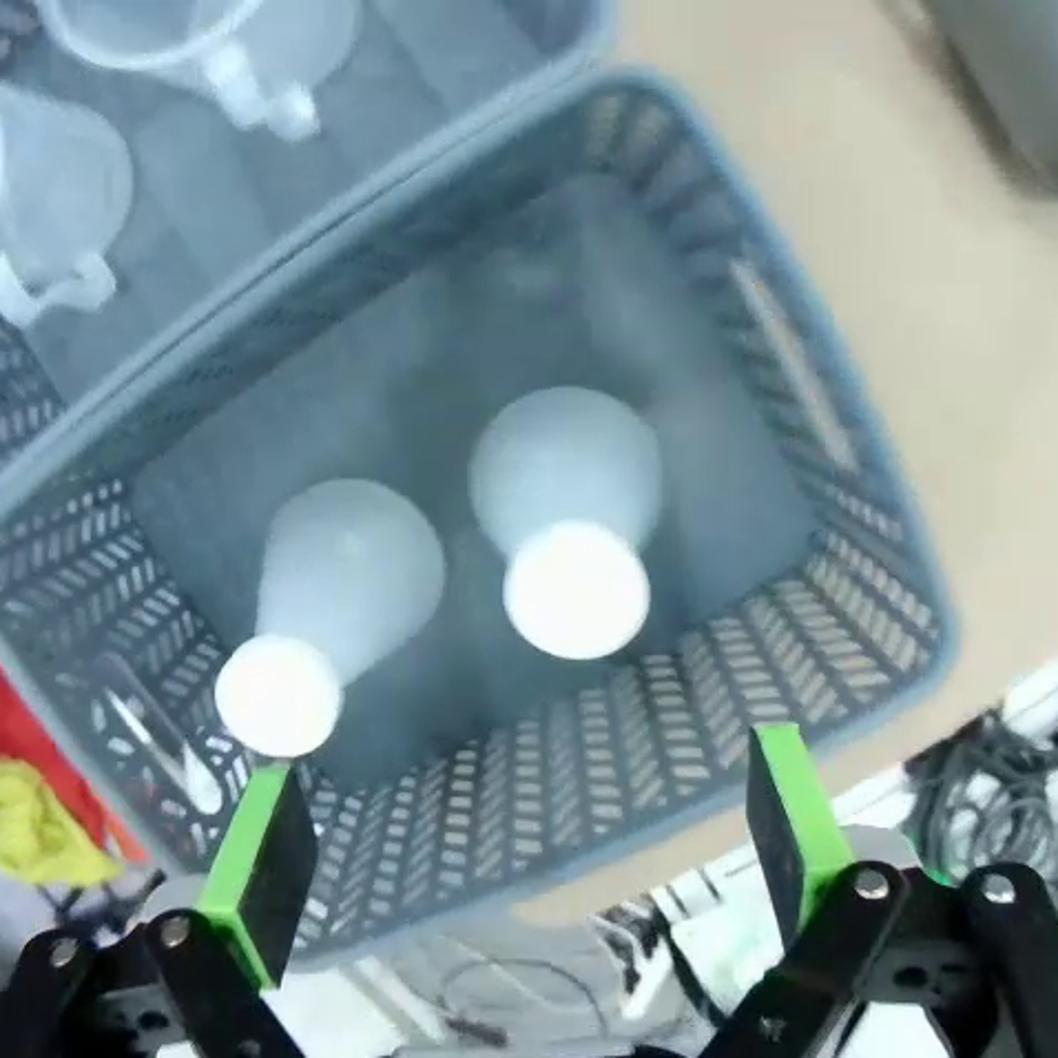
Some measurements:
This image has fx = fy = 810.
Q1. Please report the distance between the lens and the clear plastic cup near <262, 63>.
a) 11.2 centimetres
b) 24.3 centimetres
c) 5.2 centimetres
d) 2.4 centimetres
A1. b

